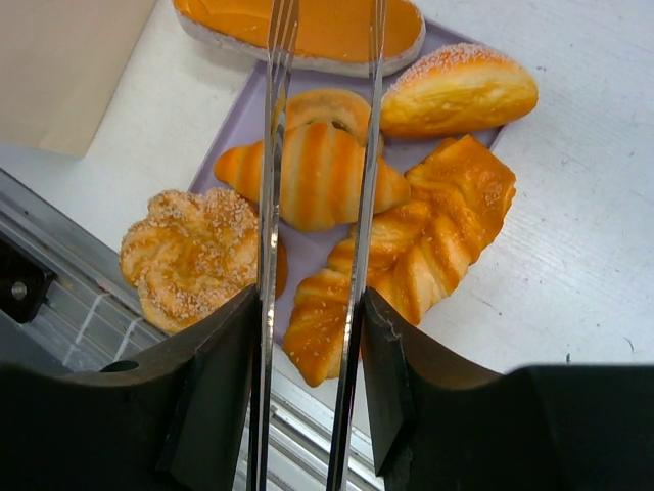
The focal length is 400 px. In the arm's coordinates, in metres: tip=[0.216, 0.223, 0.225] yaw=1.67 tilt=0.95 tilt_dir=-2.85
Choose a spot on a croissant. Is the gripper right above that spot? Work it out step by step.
Croissant: pixel (311, 175)
Spot straight below the gripper: (373, 280)
Gap right in the picture ~ -0.036 m
Gap up in the picture ~ 0.073 m
Picture right, in the arm's axes = (cos(yaw), sin(yaw)) = (cos(1.67), sin(1.67)) = (-0.099, 0.995)
Picture up, in the arm's axes = (-sin(yaw), cos(yaw)) = (-0.995, -0.099)
Move = gap right * picture right + gap up * picture up = -0.036 * (-0.099, 0.995) + 0.073 * (-0.995, -0.099) = (-0.069, -0.043) m
Target = tip + move = (0.216, 0.223) + (-0.069, -0.043) = (0.147, 0.180) m
Length of the move = sqrt((-0.069)**2 + (-0.043)**2) = 0.081 m
Lined up (within 0.02 m)? 0.081 >= 0.02, so no
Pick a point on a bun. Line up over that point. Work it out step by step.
Bun: pixel (460, 91)
Spot straight below the gripper: (373, 280)
Gap right in the picture ~ 0.064 m
Gap up in the picture ~ 0.133 m
Picture right, in the arm's axes = (cos(yaw), sin(yaw)) = (cos(1.67), sin(1.67)) = (-0.099, 0.995)
Picture up, in the arm's axes = (-sin(yaw), cos(yaw)) = (-0.995, -0.099)
Move = gap right * picture right + gap up * picture up = 0.064 * (-0.099, 0.995) + 0.133 * (-0.995, -0.099) = (-0.139, 0.051) m
Target = tip + move = (0.216, 0.223) + (-0.139, 0.051) = (0.077, 0.274) m
Length of the move = sqrt((-0.139)**2 + 0.051**2) = 0.148 m
Lined up before the move (within 0.02 m)? 0.148 >= 0.02, so no
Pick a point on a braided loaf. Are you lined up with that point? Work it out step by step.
Braided loaf: pixel (429, 246)
Spot straight below the gripper: (373, 280)
Gap right in the picture ~ 0.043 m
Gap up in the picture ~ 0.026 m
Picture right, in the arm's axes = (cos(yaw), sin(yaw)) = (cos(1.67), sin(1.67)) = (-0.099, 0.995)
Picture up, in the arm's axes = (-sin(yaw), cos(yaw)) = (-0.995, -0.099)
Move = gap right * picture right + gap up * picture up = 0.043 * (-0.099, 0.995) + 0.026 * (-0.995, -0.099) = (-0.030, 0.040) m
Target = tip + move = (0.216, 0.223) + (-0.030, 0.040) = (0.186, 0.263) m
Length of the move = sqrt((-0.030)**2 + 0.040**2) = 0.050 m
Lined up (within 0.02 m)? 0.050 >= 0.02, so no
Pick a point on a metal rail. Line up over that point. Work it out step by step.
Metal rail: pixel (62, 308)
Spot straight below the gripper: (373, 280)
Gap right in the picture ~ -0.350 m
Gap up in the picture ~ -0.041 m
Picture right, in the arm's axes = (cos(yaw), sin(yaw)) = (cos(1.67), sin(1.67)) = (-0.099, 0.995)
Picture up, in the arm's axes = (-sin(yaw), cos(yaw)) = (-0.995, -0.099)
Move = gap right * picture right + gap up * picture up = -0.350 * (-0.099, 0.995) + (-0.041) * (-0.995, -0.099) = (0.075, -0.344) m
Target = tip + move = (0.216, 0.223) + (0.075, -0.344) = (0.291, -0.121) m
Length of the move = sqrt(0.075**2 + (-0.344)**2) = 0.352 m
Lined up before the move (within 0.02 m)? 0.352 >= 0.02, so no
